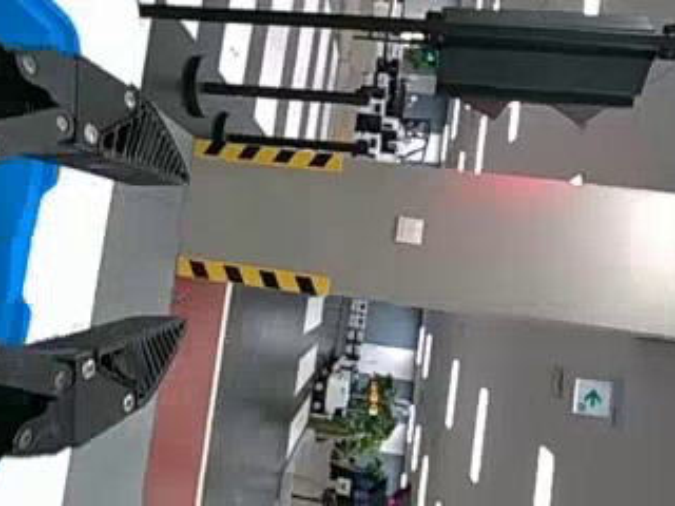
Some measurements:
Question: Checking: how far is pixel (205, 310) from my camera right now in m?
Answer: 3.04

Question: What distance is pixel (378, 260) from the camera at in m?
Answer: 2.25

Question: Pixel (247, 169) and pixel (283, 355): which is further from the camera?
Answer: pixel (283, 355)

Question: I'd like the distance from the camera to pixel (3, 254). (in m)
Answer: 0.30

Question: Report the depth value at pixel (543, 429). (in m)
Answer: 4.17

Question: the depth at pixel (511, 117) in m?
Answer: 6.52

